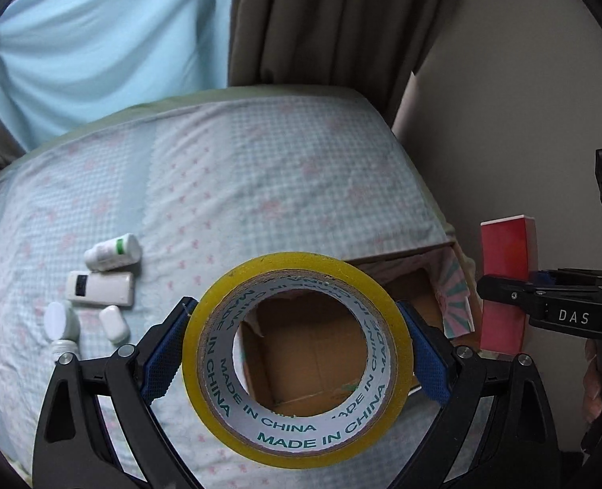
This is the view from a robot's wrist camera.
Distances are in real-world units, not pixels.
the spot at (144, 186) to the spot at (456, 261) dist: 21.3 in
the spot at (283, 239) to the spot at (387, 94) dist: 24.0 in
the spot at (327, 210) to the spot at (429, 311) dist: 9.3 in
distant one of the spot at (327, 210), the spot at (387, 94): The spot at (387, 94)
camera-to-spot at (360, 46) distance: 20.5 in
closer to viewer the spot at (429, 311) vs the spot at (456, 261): The spot at (456, 261)
